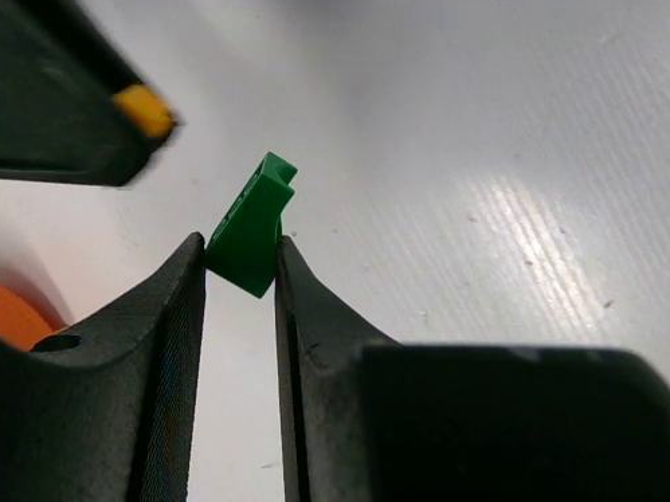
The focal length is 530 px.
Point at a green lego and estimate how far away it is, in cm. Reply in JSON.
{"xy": [242, 247], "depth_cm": 13.6}
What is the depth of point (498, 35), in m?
0.21
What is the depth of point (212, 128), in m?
0.28
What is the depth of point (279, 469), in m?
0.33
